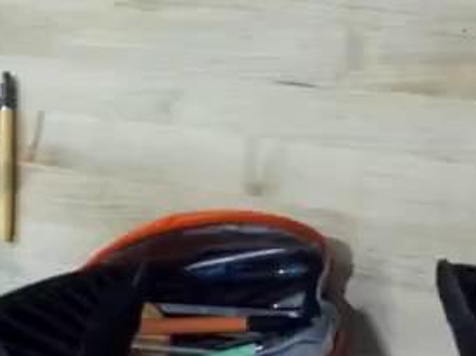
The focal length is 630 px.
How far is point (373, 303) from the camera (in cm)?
42.3
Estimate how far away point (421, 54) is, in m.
0.453
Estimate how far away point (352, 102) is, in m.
0.459
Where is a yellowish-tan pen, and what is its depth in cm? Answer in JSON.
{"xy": [6, 101], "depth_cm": 53.3}
